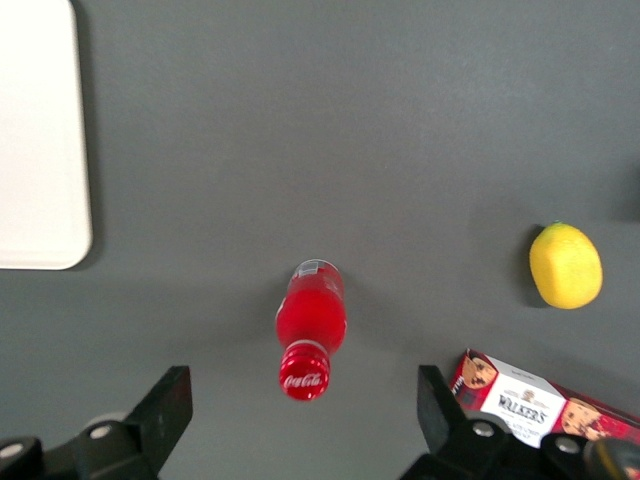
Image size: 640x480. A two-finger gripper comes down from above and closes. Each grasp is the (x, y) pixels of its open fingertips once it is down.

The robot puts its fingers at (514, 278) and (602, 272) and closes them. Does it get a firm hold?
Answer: Yes

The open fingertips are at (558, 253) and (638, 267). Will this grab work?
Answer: No

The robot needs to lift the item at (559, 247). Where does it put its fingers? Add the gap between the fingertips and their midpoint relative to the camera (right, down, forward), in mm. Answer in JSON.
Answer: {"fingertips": [[533, 302], [581, 228]], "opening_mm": 84, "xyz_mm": [227, 25, 373]}

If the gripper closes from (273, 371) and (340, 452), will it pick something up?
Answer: No

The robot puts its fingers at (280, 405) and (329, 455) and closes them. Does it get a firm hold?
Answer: No

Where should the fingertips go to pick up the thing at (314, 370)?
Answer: [[265, 353], [346, 357]]

